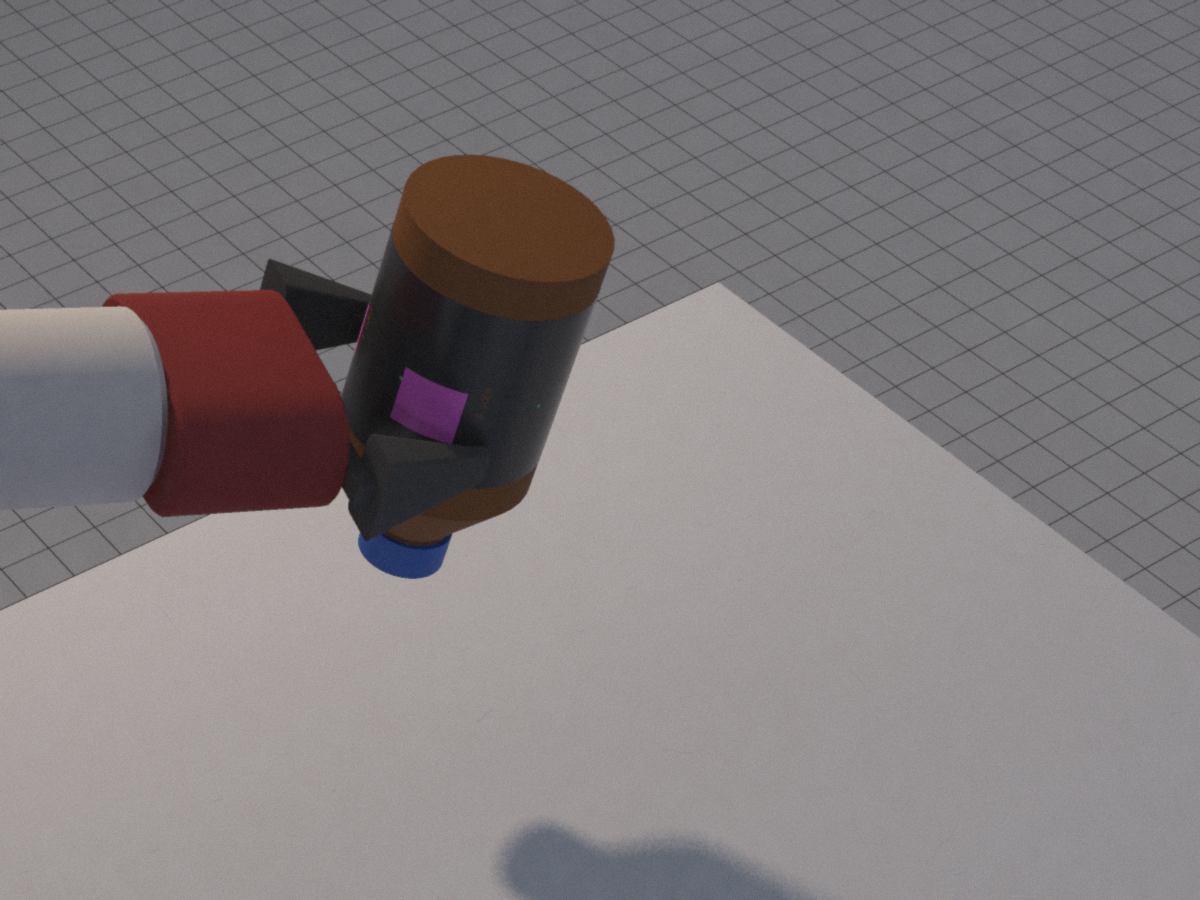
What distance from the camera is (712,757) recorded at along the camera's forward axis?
103.8 centimetres

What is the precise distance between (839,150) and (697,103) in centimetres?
17.2

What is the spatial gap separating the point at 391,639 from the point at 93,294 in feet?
6.005

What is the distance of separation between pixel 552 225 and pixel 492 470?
0.267ft

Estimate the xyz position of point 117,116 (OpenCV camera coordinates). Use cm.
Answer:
(-51.2, -35.4, 310.5)

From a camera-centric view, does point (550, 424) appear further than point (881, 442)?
No

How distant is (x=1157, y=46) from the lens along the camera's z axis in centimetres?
320.1

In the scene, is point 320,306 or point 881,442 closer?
point 320,306

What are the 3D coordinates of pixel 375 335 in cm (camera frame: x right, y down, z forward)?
(-7.1, -3.6, 92.5)

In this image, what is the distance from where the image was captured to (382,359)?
92.3 centimetres

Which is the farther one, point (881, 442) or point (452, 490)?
point (881, 442)

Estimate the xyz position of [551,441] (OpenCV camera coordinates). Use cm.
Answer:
(-2.0, -0.3, 117.7)

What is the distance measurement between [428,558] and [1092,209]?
6.798 feet

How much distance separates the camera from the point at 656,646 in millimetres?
1083

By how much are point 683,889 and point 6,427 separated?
0.950 ft

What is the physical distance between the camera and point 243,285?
112.82 inches

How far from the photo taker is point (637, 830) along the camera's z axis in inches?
39.79

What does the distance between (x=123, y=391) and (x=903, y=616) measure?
0.351m

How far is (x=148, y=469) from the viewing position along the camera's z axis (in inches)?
34.59

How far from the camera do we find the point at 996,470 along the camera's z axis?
8.651 feet

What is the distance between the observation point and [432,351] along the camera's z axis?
90.9cm
